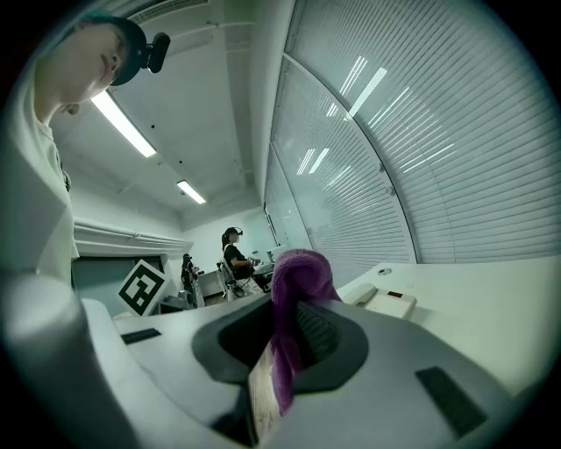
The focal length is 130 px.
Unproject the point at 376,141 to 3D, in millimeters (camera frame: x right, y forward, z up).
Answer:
(405, 442, 374)

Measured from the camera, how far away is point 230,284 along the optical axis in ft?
6.190

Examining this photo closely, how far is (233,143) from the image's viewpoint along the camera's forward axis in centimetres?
261.4

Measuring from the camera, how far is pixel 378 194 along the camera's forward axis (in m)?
0.531

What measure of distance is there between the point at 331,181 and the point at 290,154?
2.255 ft

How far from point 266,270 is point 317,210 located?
4.430 ft

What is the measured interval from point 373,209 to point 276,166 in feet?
5.127

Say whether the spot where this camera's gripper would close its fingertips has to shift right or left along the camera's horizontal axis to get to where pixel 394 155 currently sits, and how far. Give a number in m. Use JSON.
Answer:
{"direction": "right", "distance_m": 0.450}

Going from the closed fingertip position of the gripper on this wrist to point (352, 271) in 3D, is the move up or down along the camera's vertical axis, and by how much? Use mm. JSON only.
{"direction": "down", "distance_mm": 269}

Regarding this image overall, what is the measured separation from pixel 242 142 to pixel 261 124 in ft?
4.497

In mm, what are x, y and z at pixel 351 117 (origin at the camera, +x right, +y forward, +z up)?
(325, 482, 523)

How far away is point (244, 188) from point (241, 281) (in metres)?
3.815

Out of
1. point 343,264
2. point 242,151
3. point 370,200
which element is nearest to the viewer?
point 370,200

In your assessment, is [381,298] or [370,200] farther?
[370,200]

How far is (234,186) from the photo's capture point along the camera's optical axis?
454.9 cm

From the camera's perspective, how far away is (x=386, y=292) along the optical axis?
262mm

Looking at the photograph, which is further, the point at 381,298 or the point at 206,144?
the point at 206,144

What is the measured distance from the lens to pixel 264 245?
14.885 ft

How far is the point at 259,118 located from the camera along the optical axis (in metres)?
1.707

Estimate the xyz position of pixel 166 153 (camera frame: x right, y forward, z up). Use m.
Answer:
(-2.402, 2.027, 1.546)

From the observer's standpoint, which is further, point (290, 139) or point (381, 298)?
point (290, 139)

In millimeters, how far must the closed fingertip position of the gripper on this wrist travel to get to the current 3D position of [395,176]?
625

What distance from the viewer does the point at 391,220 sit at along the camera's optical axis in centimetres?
50.2

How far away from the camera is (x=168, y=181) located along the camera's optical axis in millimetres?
2645

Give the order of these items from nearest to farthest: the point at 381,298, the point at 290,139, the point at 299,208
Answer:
1. the point at 381,298
2. the point at 290,139
3. the point at 299,208

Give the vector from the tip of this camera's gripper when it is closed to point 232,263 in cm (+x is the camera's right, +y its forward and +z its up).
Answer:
(-71.7, 172.3, -46.0)

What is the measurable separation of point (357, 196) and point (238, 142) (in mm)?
3138
